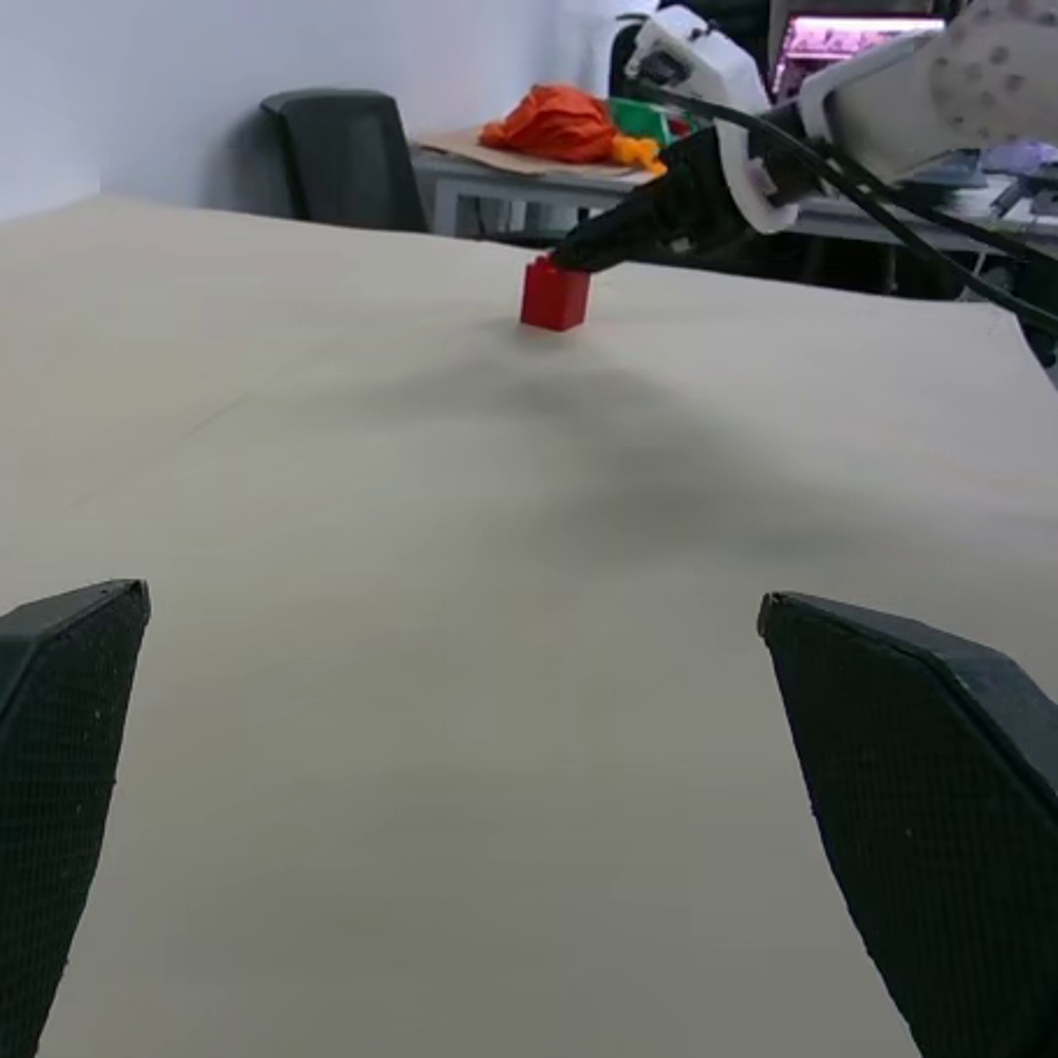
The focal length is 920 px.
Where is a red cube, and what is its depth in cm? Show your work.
Position in the image: (556, 296)
Edge pixels: (524, 290), (586, 298)
Apparent span = sqrt((586 - 524)^2 + (298 - 290)^2) = 63 px
Actual span ≈ 4.0 cm
Distance from the camera = focal length * actual span / apparent span = 920 * 4.0 / 63 = 58.4 cm
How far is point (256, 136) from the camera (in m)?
1.031
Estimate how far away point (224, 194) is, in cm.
100.9
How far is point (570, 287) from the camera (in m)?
0.577
